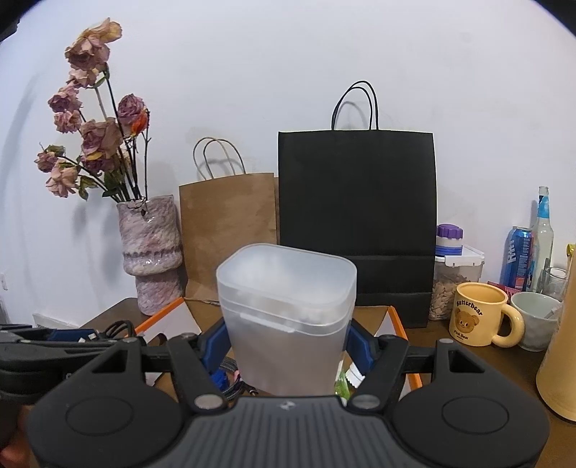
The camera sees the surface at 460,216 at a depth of 47.7 centimetres.
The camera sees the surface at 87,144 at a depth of 32.3 centimetres.
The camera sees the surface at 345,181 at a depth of 39.2 centimetres.
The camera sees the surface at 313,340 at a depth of 10.3 centimetres.
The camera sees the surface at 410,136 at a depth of 35.6 centimetres.
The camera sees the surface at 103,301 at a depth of 66.7 centimetres.
